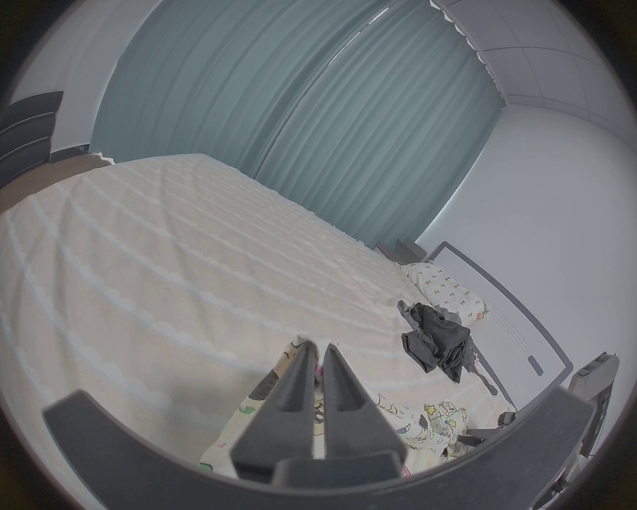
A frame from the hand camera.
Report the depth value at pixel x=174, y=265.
0.226 meters.
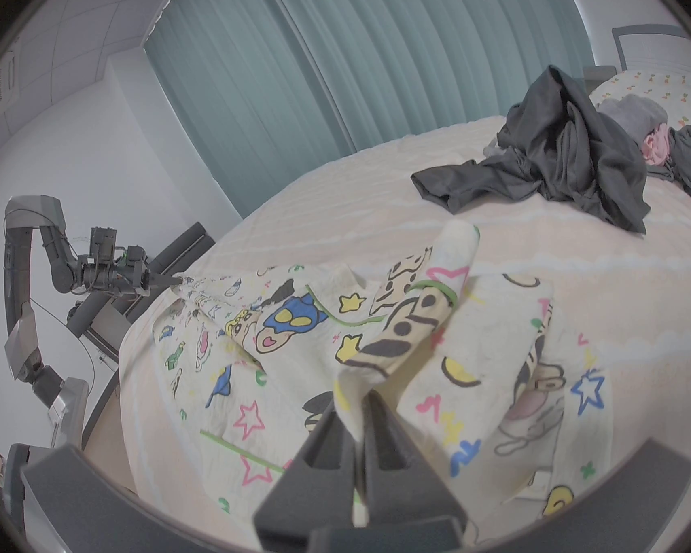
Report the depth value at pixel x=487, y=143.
0.392 meters.
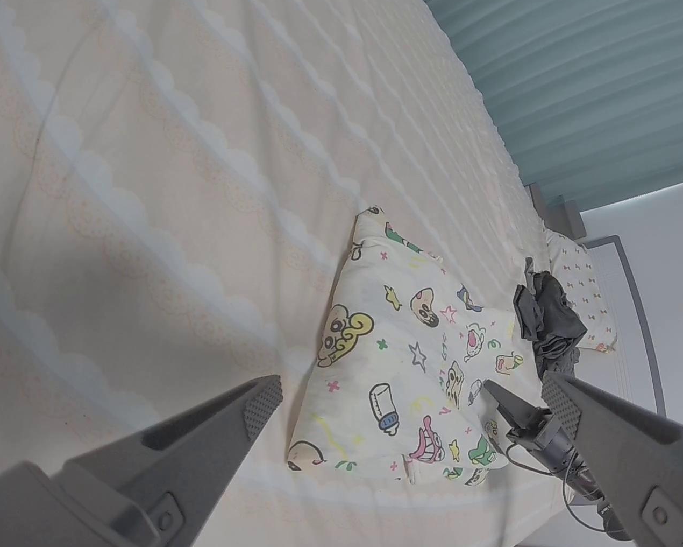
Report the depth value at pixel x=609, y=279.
1.122 meters.
